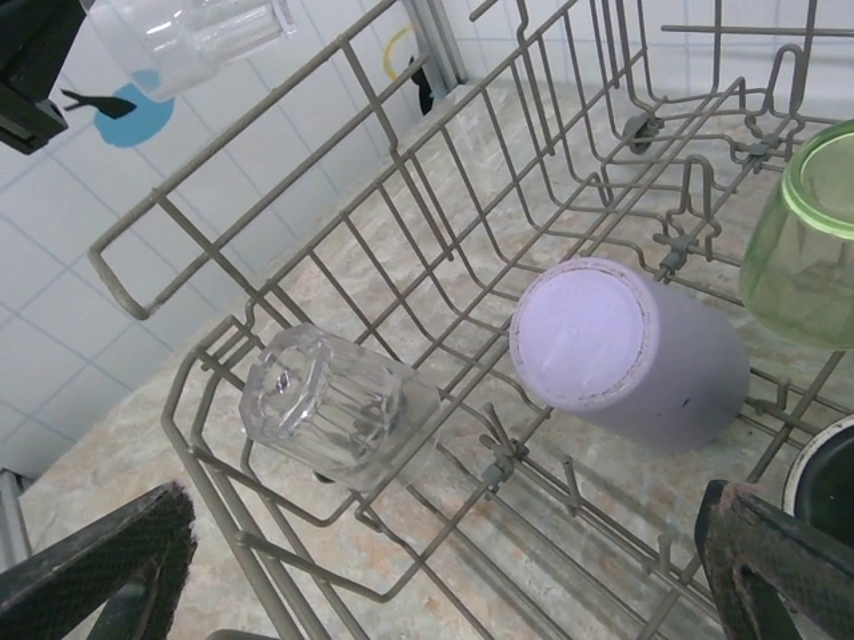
To push the lavender tumbler at (618, 350) off the nearer of the photo's left and right edges, which side of it do I poke, left or right?
left
Were this image turned on its side clockwise, would the lavender tumbler at (618, 350) be shown above or below the green tumbler at (798, 259)?
above
Which way should the gripper drift, left or right, to steer clear of the green tumbler at (798, 259)?
left
